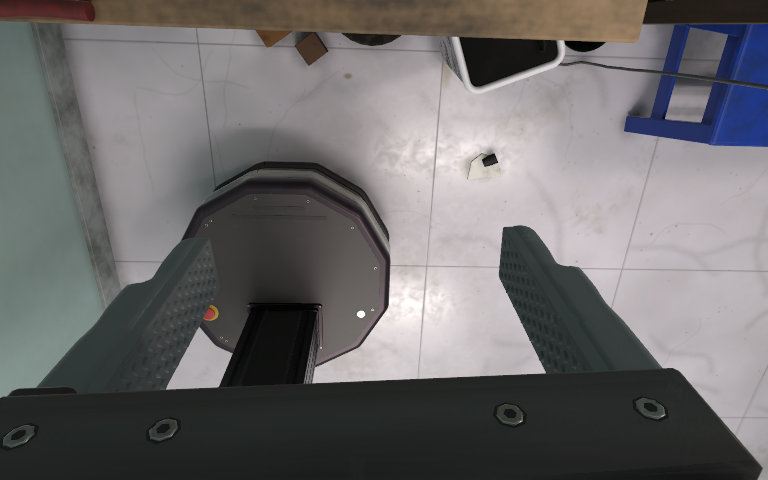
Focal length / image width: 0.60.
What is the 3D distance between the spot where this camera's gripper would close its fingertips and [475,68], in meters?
0.707

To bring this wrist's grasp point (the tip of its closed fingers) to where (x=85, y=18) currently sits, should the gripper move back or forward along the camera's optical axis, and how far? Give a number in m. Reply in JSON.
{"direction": "forward", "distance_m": 0.189}

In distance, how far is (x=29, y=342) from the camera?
1.048 metres

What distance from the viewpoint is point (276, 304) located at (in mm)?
1142

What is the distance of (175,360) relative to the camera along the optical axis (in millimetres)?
127

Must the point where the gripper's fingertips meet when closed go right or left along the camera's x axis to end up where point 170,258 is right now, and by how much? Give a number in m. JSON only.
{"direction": "left", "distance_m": 0.057}

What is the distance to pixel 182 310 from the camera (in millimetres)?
134

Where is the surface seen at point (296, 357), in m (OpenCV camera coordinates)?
(-0.182, 0.245, 0.979)

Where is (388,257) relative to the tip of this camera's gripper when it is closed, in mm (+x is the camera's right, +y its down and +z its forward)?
(20, 36, 954)

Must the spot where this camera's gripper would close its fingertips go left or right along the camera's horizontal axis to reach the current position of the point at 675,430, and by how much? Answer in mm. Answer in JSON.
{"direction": "right", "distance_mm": 50}

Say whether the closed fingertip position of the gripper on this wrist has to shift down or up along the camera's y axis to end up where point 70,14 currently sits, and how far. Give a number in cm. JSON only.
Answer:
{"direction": "up", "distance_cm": 17.4}

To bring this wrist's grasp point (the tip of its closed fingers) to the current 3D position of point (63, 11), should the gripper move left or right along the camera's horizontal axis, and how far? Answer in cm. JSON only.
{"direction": "left", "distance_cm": 22.9}

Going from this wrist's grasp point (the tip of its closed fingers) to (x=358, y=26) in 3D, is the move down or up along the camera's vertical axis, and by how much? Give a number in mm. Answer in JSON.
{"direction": "up", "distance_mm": 175}

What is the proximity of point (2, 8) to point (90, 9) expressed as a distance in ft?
0.198

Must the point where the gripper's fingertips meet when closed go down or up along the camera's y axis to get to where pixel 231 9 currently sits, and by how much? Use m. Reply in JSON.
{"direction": "up", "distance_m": 0.184}

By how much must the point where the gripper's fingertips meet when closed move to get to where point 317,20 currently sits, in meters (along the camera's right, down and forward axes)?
(-0.043, -0.178, 0.205)

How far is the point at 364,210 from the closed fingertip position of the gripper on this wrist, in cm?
98.4

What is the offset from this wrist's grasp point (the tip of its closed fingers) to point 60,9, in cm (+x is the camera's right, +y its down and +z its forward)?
(-23.1, -17.7, 18.5)
